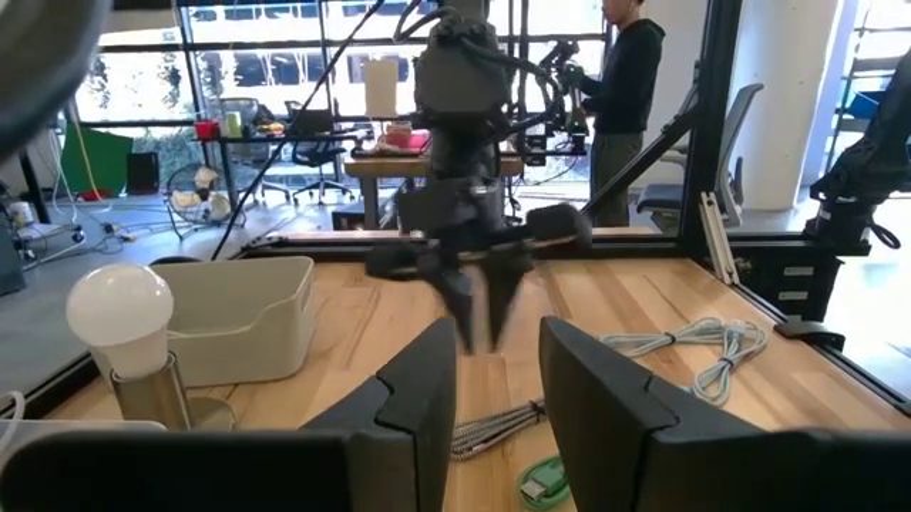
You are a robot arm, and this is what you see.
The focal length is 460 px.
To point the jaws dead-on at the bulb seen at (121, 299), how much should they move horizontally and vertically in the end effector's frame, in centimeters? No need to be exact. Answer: left: 22 cm, then down: 7 cm
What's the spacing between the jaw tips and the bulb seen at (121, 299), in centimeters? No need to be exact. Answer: 28 cm
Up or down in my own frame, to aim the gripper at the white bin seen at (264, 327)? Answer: down
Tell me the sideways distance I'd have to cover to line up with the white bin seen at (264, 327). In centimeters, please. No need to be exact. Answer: left: 19 cm
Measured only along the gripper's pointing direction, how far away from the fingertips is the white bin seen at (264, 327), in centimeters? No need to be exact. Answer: 27 cm
